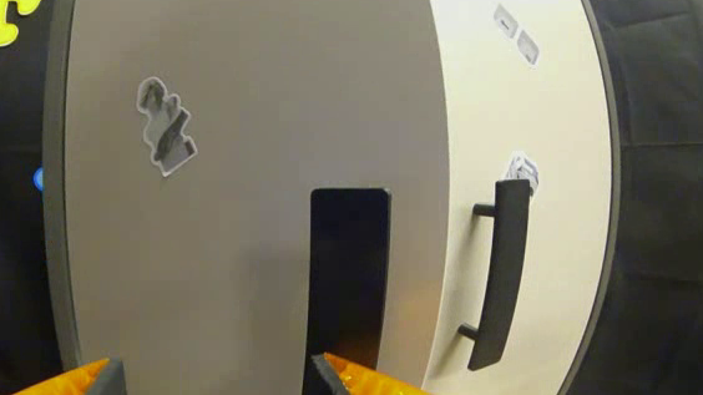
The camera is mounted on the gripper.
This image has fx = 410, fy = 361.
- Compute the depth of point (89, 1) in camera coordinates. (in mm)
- 222mm
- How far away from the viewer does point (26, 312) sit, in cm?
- 60.8cm
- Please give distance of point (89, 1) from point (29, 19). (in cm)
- 64.4cm
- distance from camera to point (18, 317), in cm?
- 59.7cm
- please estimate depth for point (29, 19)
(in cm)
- 56.6cm
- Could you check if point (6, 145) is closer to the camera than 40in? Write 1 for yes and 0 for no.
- 1
